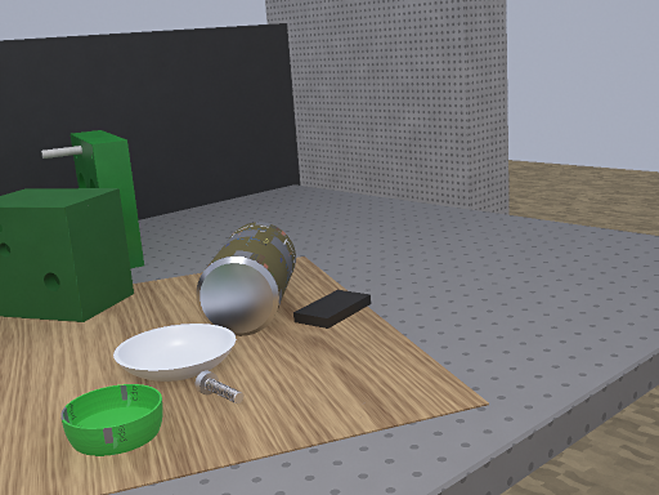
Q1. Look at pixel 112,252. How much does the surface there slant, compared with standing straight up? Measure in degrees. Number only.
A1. 0

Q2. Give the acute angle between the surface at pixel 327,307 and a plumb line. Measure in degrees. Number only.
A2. 90

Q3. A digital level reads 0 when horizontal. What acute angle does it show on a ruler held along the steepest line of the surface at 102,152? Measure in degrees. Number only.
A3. 90

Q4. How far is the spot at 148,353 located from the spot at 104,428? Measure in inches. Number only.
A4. 6

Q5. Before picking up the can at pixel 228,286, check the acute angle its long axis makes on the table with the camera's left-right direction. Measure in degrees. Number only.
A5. 86

